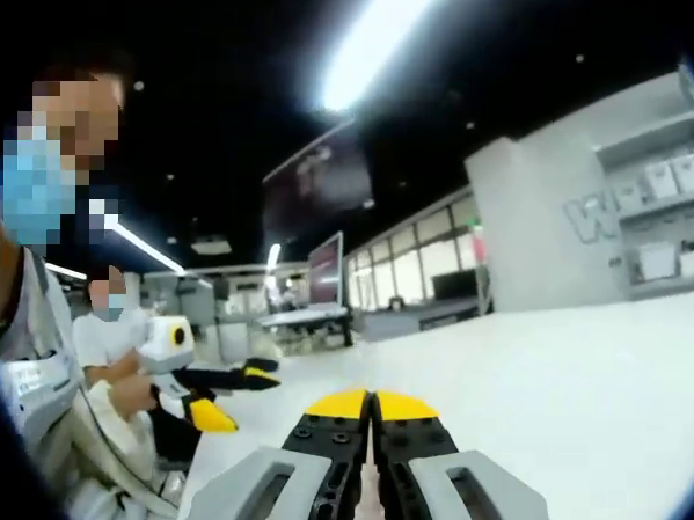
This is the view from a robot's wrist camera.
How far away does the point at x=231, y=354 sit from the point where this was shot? 3.48 m
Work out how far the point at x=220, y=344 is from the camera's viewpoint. 3.46 m
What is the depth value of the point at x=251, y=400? 0.36 m
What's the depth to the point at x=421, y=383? 0.37 m
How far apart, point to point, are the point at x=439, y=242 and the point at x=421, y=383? 4.19 m
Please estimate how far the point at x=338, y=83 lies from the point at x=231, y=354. 3.92 m
